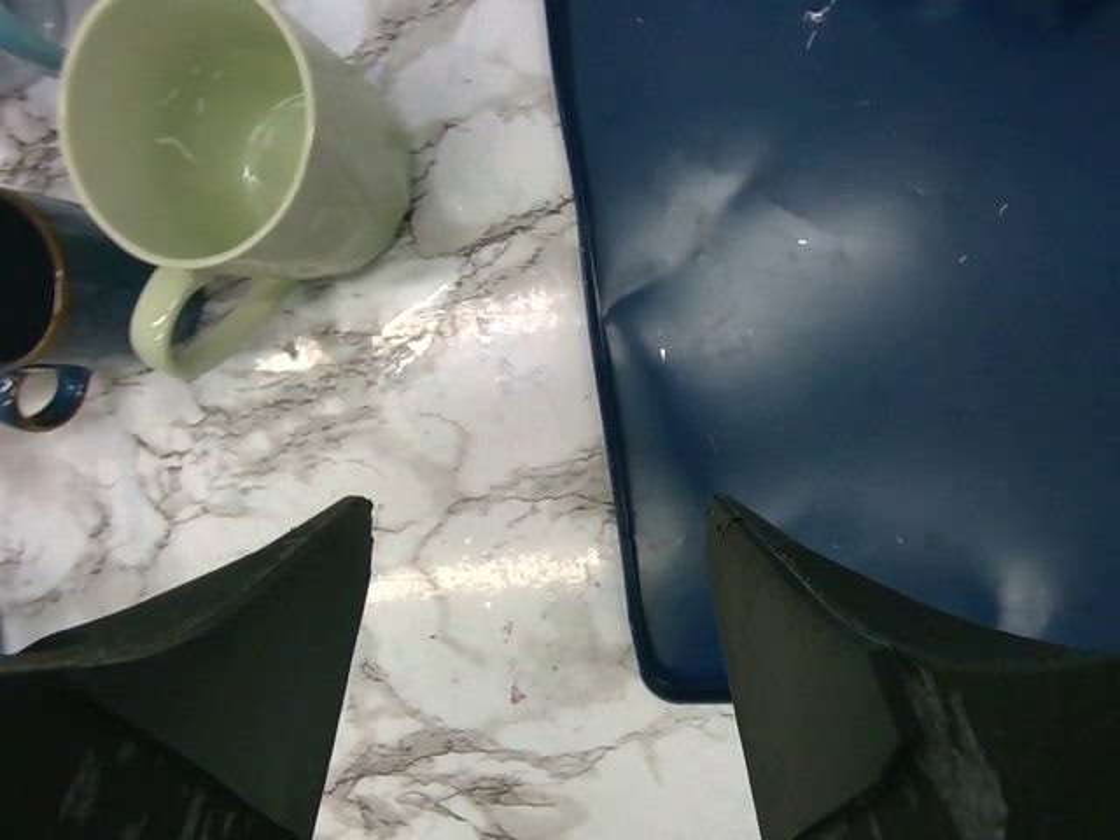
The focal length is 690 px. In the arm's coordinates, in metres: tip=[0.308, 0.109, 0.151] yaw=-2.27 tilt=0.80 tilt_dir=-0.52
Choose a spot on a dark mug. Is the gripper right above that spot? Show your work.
Dark mug: pixel (72, 287)
Spot straight below the gripper: (608, 445)
Gap right in the image: about -0.174 m
Gap up in the image: about 0.060 m
Image right, in the arm's axes = (cos(yaw), sin(yaw)) = (cos(-2.27), sin(-2.27)) = (-0.644, -0.765)
Image up, in the arm's axes = (-sin(yaw), cos(yaw)) = (0.765, -0.644)
Move = gap right * image right + gap up * image up = -0.174 * (-0.644, -0.765) + 0.060 * (0.765, -0.644) = (0.158, 0.094) m
Goal = tip + move = (0.308, 0.109) + (0.158, 0.094) = (0.466, 0.203) m
Distance to move = sqrt(0.158^2 + 0.094^2) = 0.184 m
Lined up (within 0.02 m)? 0.184 >= 0.02, so no
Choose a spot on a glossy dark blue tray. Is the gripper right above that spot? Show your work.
Glossy dark blue tray: pixel (849, 202)
Spot straight below the gripper: (608, 445)
Gap right in the image: about 0.090 m
Gap up in the image: about 0.093 m
Image right, in the arm's axes = (cos(yaw), sin(yaw)) = (cos(-2.27), sin(-2.27)) = (-0.644, -0.765)
Image up, in the arm's axes = (-sin(yaw), cos(yaw)) = (0.765, -0.644)
Move = gap right * image right + gap up * image up = 0.090 * (-0.644, -0.765) + 0.093 * (0.765, -0.644) = (0.013, -0.129) m
Goal = tip + move = (0.308, 0.109) + (0.013, -0.129) = (0.321, -0.020) m
Distance to move = sqrt(0.013^2 + (-0.129)^2) = 0.130 m
Lined up (within 0.02 m)? 0.130 >= 0.02, so no
